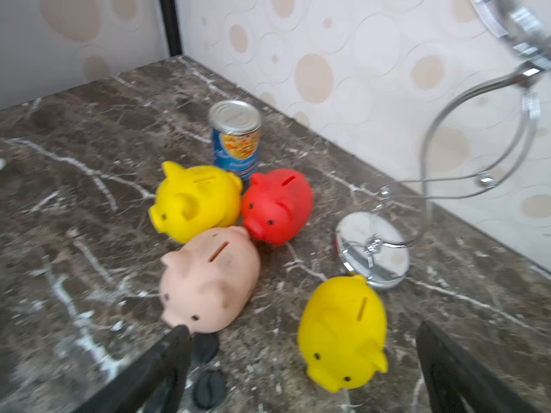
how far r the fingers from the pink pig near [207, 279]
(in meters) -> Distance is 0.176 m.
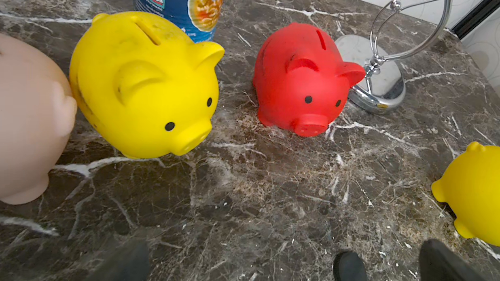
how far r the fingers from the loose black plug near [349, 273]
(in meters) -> Distance is 0.211 m.
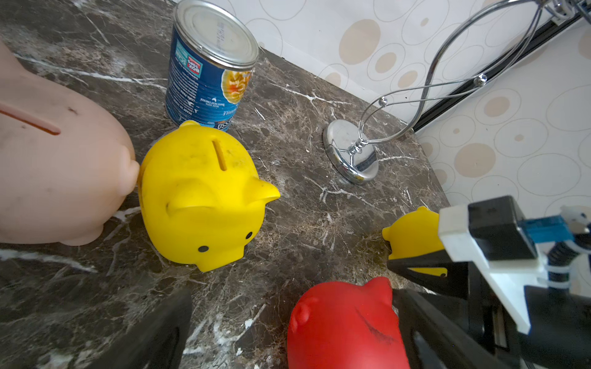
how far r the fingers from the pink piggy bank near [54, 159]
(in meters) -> Distance is 0.149 m.
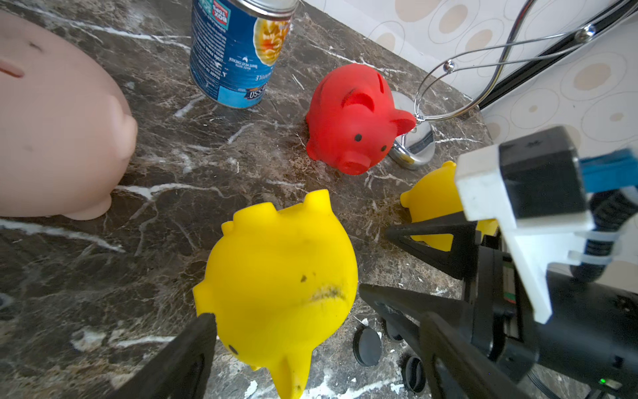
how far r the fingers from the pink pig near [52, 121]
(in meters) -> Distance is 0.150 m.
